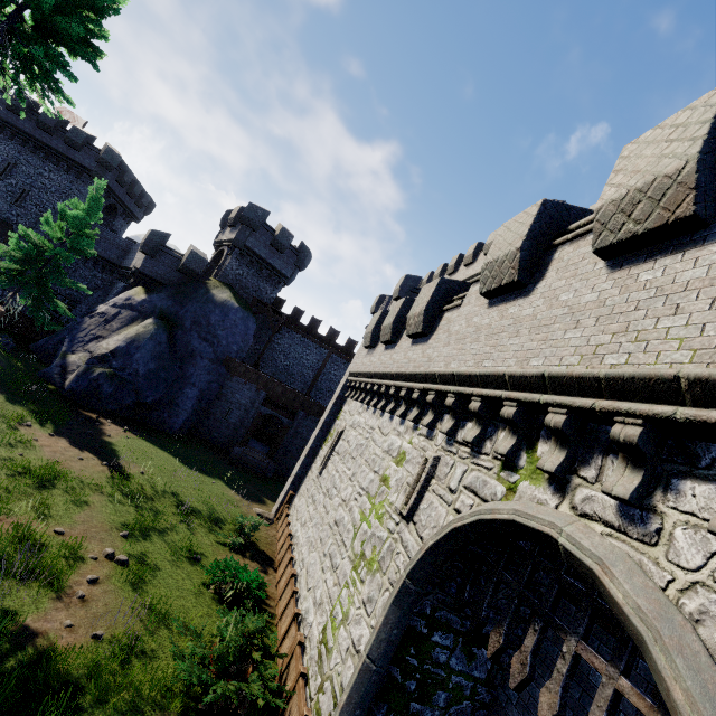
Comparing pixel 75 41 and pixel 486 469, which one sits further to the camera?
pixel 75 41

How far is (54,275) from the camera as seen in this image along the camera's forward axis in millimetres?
21203

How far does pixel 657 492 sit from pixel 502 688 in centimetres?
561

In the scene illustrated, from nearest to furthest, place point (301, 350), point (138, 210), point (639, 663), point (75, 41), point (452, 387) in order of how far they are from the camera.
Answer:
1. point (639, 663)
2. point (452, 387)
3. point (75, 41)
4. point (301, 350)
5. point (138, 210)

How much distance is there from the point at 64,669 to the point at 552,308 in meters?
10.9

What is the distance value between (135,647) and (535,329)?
32.8 ft

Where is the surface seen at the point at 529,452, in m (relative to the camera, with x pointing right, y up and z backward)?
(2.61, -1.44, -5.44)

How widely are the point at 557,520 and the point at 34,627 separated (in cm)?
981

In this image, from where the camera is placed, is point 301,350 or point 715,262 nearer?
point 715,262

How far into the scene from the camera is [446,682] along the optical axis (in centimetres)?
648

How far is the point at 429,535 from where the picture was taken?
6613 millimetres

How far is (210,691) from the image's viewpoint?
6.84 metres

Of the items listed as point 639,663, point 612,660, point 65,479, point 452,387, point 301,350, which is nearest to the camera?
point 612,660

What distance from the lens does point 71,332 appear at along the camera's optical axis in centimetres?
2230

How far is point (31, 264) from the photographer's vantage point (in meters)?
20.4

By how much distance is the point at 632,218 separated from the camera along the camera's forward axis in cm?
471

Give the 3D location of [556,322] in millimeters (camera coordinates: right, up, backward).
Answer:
(3118, 553, -5621)

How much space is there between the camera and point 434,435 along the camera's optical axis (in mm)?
8328

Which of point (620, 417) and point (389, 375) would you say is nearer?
point (620, 417)

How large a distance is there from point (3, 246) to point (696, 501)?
2989cm

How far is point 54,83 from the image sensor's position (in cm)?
1423

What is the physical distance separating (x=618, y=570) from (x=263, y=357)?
103ft

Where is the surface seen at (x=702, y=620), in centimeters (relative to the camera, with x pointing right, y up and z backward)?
(277, -211, -288)
